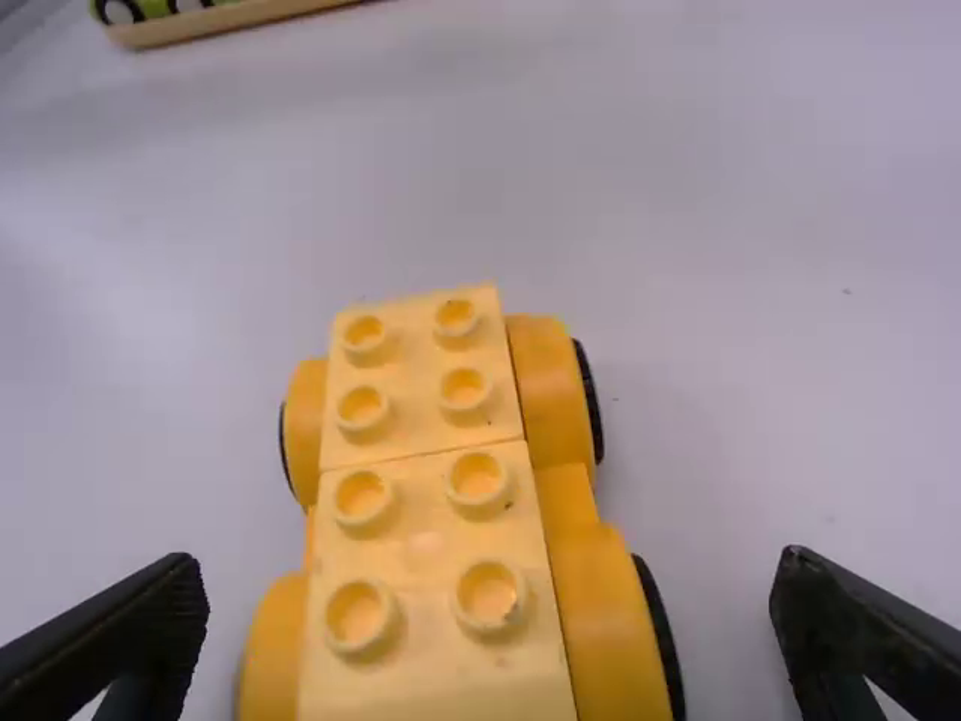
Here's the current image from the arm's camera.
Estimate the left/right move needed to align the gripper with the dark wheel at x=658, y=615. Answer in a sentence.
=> Centering the tool tip on the dark wheel at x=658, y=615 calls for a sideways translation of 0.9 in right.
